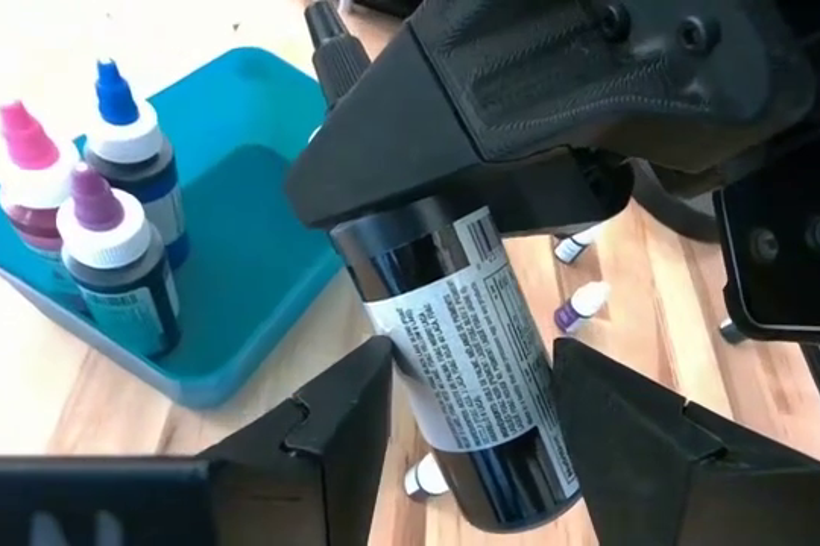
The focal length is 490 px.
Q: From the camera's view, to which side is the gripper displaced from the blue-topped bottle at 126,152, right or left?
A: right
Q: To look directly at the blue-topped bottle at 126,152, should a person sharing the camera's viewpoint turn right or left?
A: left
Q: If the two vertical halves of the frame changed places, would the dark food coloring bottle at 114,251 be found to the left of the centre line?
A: no
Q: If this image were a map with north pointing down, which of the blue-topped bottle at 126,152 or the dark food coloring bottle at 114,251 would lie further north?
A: the dark food coloring bottle
